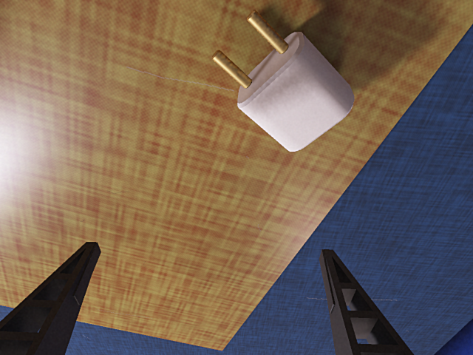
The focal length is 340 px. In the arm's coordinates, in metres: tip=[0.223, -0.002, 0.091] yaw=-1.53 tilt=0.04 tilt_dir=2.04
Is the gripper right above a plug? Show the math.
Plug: at (290, 89)
Spot straight below the gripper: (224, 150)
Offset right in the picture ≈ 0.026 m
Offset up in the picture ≈ 0.048 m
Picture right, in the arm's axes = (cos(yaw), sin(yaw)) = (cos(-1.53), sin(-1.53)) = (0.041, -0.999)
Picture up, in the arm's axes = (-sin(yaw), cos(yaw)) = (0.999, 0.041)
Move = offset right × picture right + offset up × picture up = 0.026 × (0.041, -0.999) + 0.048 × (0.999, 0.041) = (0.049, -0.024) m
Target = tip + move = (0.223, -0.002) + (0.049, -0.024) = (0.272, -0.026) m
Length of the move = √(0.049² + (-0.024)²) = 0.055 m
Lined up (within 0.02 m)? 0.055 ≥ 0.02, so no
